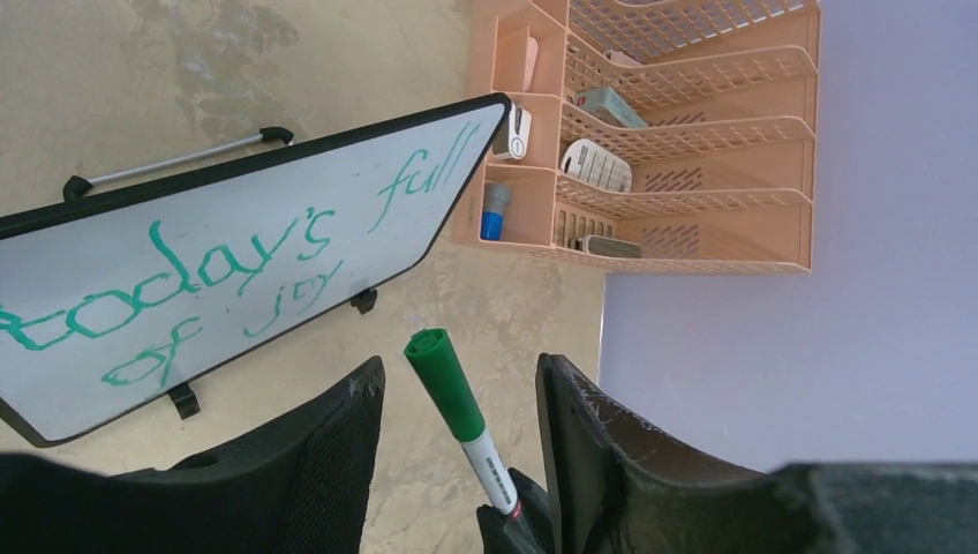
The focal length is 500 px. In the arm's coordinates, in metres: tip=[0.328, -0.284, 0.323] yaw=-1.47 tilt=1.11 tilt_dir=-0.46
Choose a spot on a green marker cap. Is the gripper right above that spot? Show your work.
Green marker cap: at (429, 351)
Going straight down, the gripper lands at: (214, 329)
Gap right in the image ≈ -0.021 m (measured in the arm's xy plane; from this camera angle, the point appears right of the landing spot)
Gap up in the image ≈ 0.006 m (measured in the arm's xy plane; from this camera angle, the point appears below the landing spot)
Image right, in the arm's axes = (cos(yaw), sin(yaw)) = (cos(-1.47), sin(-1.47)) = (0.101, -0.995)
Image up, in the arm's axes = (-sin(yaw), cos(yaw)) = (0.995, 0.101)
Move = gap right × image right + gap up × image up = -0.021 × (0.101, -0.995) + 0.006 × (0.995, 0.101) = (0.004, 0.022) m
New position = tip + move = (0.328, -0.284) + (0.004, 0.022) = (0.332, -0.262) m
Distance to move = √(0.004² + 0.022²) = 0.022 m
Lined up (within 0.02 m)? 0.022 ≥ 0.02, so no
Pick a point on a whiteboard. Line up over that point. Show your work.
Whiteboard: at (164, 271)
Going straight down, the gripper lands at: (214, 329)
Gap right in the image ≈ -0.043 m
Gap up in the image ≈ 0.031 m
Image right, in the arm's axes = (cos(yaw), sin(yaw)) = (cos(-1.47), sin(-1.47)) = (0.101, -0.995)
Image up, in the arm's axes = (-sin(yaw), cos(yaw)) = (0.995, 0.101)
Move = gap right × image right + gap up × image up = -0.043 × (0.101, -0.995) + 0.031 × (0.995, 0.101) = (0.027, 0.046) m
New position = tip + move = (0.328, -0.284) + (0.027, 0.046) = (0.355, -0.238) m
Distance to move = √(0.027² + 0.046²) = 0.053 m
Lined up to begin with (within 0.02 m)? 0.053 ≥ 0.02, so no
